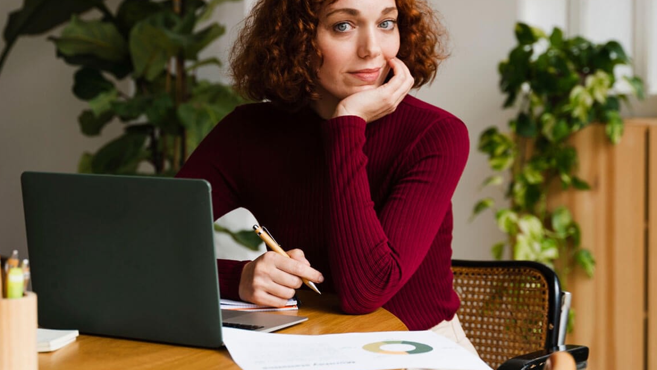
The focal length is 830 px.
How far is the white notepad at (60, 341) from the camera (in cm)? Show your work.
Edge pixels: (37, 334), (78, 335)
Actual size ~ 5.8 cm
Size in the image = sqrt((78 - 37)**2 + (335 - 334)**2) = 41 px
Depth = focal length * actual size / size in the image = 830 * 5.8 / 41 = 117.4 cm
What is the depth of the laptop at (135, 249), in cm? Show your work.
Edge pixels: (29, 260), (217, 260)
Actual size ~ 25.8 cm
Size in the image = 217 - 29 = 188 px
Depth = focal length * actual size / size in the image = 830 * 25.8 / 188 = 113.9 cm
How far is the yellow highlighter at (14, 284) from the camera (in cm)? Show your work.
Edge pixels: (15, 267), (14, 298)
Actual size ~ 3.7 cm
Size in the image = sqrt((15 - 14)**2 + (298 - 267)**2) = 31 px
Depth = focal length * actual size / size in the image = 830 * 3.7 / 31 = 99.1 cm
